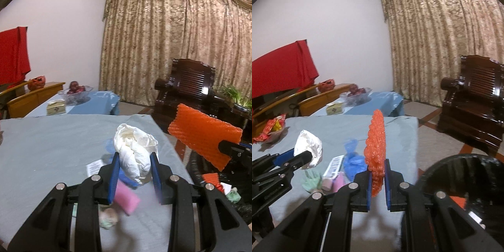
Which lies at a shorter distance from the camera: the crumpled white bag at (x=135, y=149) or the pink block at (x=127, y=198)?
the crumpled white bag
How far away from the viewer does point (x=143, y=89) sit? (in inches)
approximately 86.7 inches
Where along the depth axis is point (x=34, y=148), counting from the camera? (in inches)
approximately 13.5 inches
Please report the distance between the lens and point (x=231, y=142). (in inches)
approximately 4.3 inches
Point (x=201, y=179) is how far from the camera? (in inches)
approximately 8.8 inches
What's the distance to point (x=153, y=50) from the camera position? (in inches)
approximately 70.9 inches
